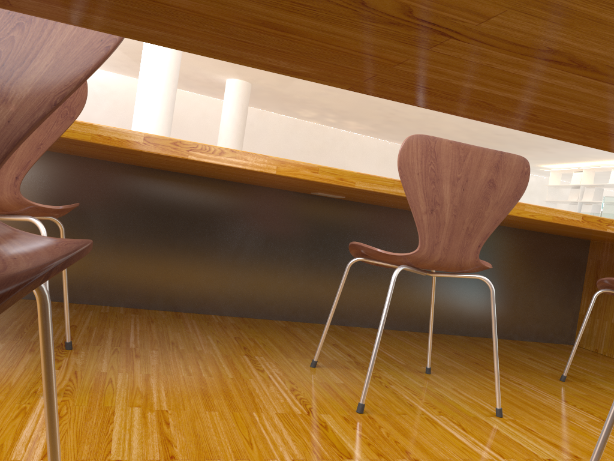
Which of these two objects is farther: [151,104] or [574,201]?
[574,201]

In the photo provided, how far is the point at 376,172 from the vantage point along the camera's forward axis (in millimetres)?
11546

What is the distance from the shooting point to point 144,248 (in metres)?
2.10

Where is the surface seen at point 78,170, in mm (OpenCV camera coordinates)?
(-860, -225, 2005)

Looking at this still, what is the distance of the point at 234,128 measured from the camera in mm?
8797

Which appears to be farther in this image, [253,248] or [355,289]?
[355,289]

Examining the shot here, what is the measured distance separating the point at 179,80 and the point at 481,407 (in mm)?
9077

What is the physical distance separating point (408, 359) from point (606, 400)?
25.7 inches

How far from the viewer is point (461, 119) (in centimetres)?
891

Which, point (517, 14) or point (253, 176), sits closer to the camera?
point (517, 14)

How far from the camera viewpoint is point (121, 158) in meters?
1.79

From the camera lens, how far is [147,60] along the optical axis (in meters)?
5.85

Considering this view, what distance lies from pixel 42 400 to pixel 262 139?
389 inches

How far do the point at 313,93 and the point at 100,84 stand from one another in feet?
13.1

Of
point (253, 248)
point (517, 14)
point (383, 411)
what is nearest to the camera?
point (517, 14)

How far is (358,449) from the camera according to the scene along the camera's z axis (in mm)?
1073

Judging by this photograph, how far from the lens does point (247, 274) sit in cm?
223

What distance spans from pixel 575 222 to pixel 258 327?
122 cm

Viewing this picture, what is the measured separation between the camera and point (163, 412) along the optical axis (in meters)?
1.12

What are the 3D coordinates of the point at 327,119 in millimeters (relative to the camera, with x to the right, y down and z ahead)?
(412, -2204, 10593)

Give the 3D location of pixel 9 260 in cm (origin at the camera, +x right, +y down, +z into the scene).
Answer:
(-24, 2, 42)

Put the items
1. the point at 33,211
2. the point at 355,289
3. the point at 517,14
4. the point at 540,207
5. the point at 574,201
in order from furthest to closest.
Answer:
the point at 574,201
the point at 355,289
the point at 540,207
the point at 33,211
the point at 517,14

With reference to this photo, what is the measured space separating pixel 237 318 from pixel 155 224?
0.51m
